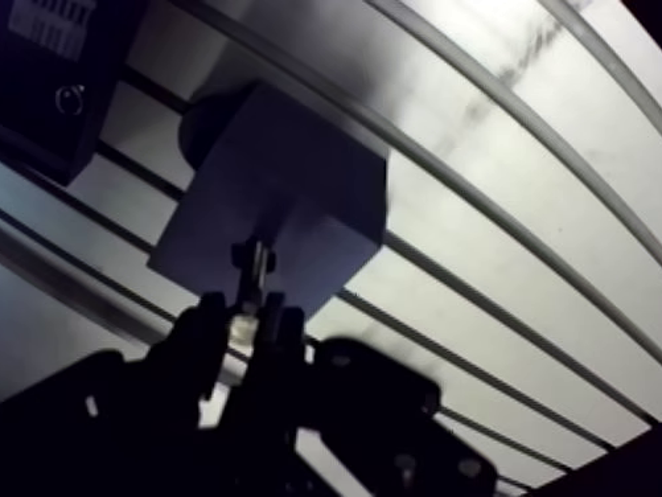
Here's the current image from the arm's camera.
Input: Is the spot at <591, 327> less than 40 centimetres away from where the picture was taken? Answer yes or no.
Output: Yes
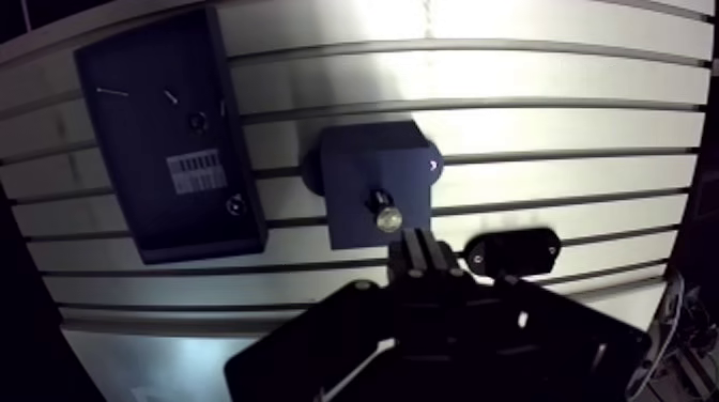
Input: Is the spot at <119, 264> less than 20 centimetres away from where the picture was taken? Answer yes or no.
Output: No
